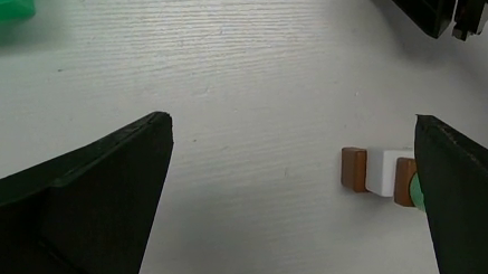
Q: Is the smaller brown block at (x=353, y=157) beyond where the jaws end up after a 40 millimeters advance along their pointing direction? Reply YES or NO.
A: YES.
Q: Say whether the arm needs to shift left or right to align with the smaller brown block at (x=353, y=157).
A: Right.
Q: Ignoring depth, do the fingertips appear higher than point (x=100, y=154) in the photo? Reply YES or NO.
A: YES.
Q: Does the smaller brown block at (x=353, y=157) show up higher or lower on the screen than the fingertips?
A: Lower.
